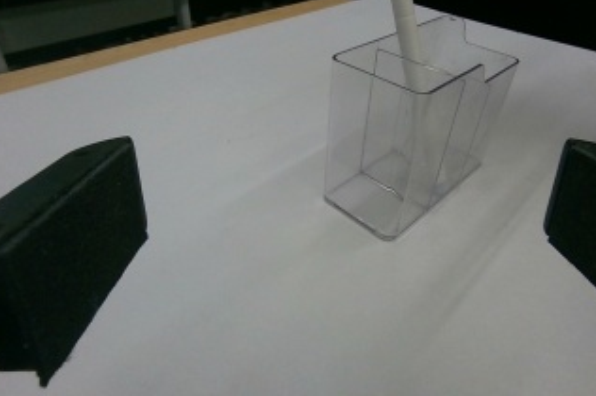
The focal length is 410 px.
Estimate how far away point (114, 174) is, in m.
0.079
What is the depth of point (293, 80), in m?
0.437
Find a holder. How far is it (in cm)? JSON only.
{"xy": [413, 110], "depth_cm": 20.3}
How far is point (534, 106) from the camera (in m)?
0.410
